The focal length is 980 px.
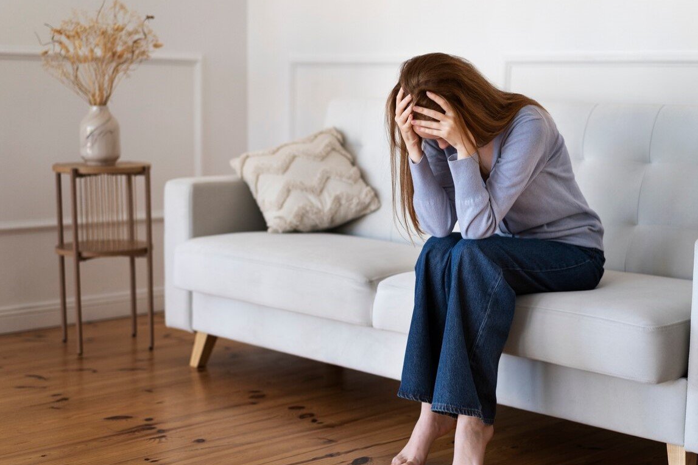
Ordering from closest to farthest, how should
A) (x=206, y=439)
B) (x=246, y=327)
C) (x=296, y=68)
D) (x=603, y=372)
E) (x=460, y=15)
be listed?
(x=603, y=372), (x=206, y=439), (x=246, y=327), (x=460, y=15), (x=296, y=68)

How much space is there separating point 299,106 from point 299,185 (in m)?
1.12

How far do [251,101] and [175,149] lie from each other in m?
0.46

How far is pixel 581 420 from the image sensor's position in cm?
229

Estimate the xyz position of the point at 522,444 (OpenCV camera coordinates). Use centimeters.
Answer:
(45, 55, 255)

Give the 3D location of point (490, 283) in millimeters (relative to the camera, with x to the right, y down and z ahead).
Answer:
(322, 116, 2229)

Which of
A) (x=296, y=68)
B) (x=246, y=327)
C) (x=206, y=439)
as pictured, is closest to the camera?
(x=206, y=439)

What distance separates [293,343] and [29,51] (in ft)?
5.47

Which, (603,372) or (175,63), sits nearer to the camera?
(603,372)

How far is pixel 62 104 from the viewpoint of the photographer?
153 inches

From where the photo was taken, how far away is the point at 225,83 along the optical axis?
4.44 meters

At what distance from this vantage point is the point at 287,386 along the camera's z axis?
10.2 feet

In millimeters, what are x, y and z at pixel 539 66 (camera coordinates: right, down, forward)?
(664, -579, 3414)

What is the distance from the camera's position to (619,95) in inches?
126

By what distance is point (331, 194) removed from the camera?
3.29 meters

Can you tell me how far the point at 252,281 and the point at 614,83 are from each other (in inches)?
53.2

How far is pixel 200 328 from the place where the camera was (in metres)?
3.26

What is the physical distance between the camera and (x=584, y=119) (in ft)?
9.36

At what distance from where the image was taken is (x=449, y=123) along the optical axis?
224 cm

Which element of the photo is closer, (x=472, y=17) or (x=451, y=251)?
(x=451, y=251)

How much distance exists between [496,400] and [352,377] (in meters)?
0.89

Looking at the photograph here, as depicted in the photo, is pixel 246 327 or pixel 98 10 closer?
pixel 246 327

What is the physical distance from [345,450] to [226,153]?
2.27 m
